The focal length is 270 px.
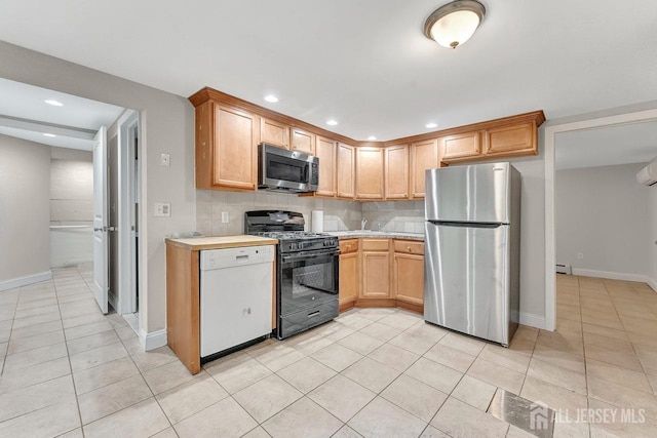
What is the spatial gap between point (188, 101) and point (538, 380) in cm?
371

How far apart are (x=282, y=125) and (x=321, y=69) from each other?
1.09 meters

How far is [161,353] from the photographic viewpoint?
90.8 inches

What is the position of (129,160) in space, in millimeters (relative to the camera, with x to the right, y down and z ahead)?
(-2254, -664, 3088)

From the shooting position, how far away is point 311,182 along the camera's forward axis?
3213mm

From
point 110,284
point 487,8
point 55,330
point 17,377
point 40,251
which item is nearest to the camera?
point 487,8

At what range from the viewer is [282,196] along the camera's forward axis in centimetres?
340

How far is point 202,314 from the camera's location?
2072mm

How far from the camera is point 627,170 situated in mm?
5121

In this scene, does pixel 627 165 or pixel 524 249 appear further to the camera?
pixel 627 165

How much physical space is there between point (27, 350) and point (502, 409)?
3.67 m

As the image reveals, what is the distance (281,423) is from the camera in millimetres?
1548

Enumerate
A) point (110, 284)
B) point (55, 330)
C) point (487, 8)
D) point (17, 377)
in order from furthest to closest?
point (110, 284) → point (55, 330) → point (17, 377) → point (487, 8)

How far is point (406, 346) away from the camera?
248 cm

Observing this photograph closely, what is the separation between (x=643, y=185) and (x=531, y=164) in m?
3.91

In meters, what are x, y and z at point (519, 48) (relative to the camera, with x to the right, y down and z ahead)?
(1.22, -1.09, 1.74)

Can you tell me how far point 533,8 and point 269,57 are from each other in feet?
5.07

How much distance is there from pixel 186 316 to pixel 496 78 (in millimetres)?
3018

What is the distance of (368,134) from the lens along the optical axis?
12.1 feet

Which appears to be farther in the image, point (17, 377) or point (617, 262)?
point (617, 262)

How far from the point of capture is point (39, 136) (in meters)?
4.29

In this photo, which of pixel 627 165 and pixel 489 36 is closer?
pixel 489 36

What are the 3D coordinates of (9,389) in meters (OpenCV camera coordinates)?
(-2.12, 1.13, 1.81)
